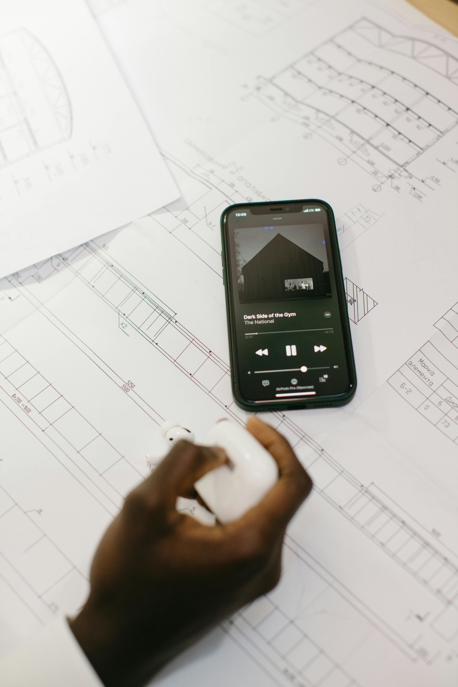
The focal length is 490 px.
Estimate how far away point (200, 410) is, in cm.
29.9
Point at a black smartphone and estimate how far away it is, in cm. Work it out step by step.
Position in the image: (285, 307)
Edge pixels: (272, 204), (299, 406)
Span in the image = √((299 - 272)² + (406 - 204)²) = 204 px
Actual span ≈ 12.9 cm
Depth = focal length × actual span / span in the image = 490 × 12.9 / 204 = 31.0 cm
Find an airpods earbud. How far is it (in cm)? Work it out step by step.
Position in the image: (170, 439)
Edge pixels: (147, 464), (182, 427)
Span in the image = √((182 - 147)² + (464 - 427)²) = 51 px
Actual span ≈ 3.0 cm
Depth = focal length × actual span / span in the image = 490 × 3.0 / 51 = 28.8 cm
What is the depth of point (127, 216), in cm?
34.7
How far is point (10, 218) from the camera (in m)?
0.346
